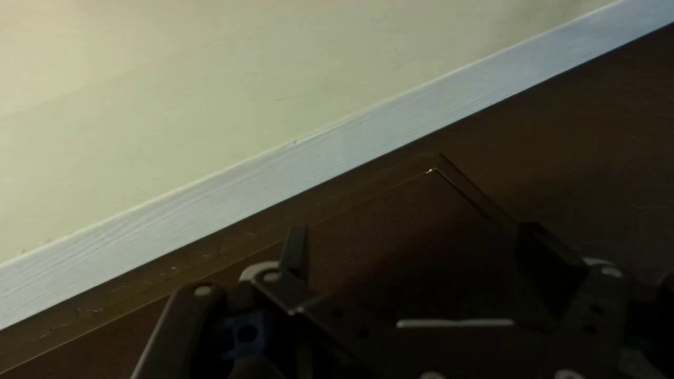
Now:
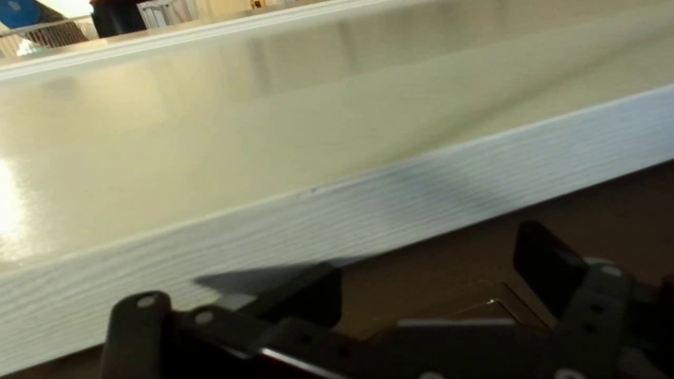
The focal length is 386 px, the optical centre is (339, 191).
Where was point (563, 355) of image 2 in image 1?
on the gripper
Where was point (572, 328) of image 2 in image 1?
on the gripper
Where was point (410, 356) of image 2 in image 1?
on the gripper
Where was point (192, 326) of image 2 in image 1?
on the gripper
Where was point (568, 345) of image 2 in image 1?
on the gripper
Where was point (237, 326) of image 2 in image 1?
on the gripper
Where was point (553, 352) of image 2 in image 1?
on the gripper
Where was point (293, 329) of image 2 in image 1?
on the gripper
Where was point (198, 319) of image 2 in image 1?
on the gripper
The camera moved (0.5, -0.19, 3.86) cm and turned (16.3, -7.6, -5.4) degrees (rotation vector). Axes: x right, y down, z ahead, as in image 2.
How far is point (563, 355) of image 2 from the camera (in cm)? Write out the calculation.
Match in image 1: it moves with the camera, so can't triangulate
Depth by eye ~ 7.5 cm
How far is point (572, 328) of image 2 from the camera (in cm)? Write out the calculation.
Match in image 1: it moves with the camera, so can't triangulate
Depth by eye ~ 8.5 cm
